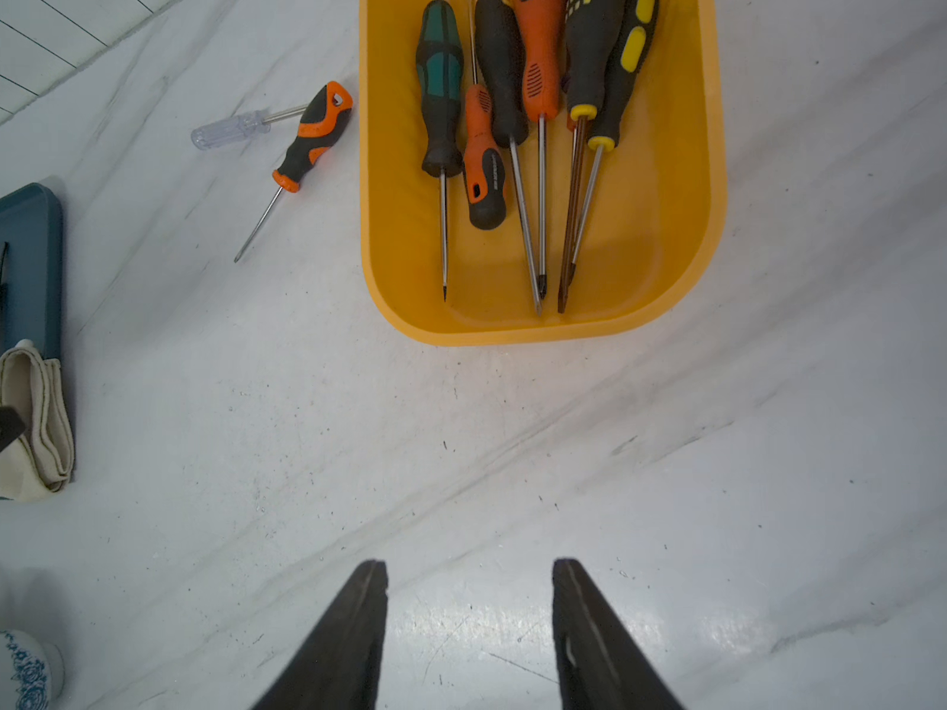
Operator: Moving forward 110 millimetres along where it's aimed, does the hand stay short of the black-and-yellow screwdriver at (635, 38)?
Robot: Yes
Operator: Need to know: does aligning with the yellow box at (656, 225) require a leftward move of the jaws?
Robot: No
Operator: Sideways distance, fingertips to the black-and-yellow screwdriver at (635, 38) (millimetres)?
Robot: 84 millimetres right
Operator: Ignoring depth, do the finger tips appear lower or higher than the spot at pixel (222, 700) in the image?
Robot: Higher
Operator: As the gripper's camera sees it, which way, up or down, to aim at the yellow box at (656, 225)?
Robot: Up
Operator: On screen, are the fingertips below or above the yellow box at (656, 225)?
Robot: Below
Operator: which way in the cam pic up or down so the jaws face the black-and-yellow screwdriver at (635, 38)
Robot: Up
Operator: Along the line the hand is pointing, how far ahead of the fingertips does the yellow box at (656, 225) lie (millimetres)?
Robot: ~161 millimetres
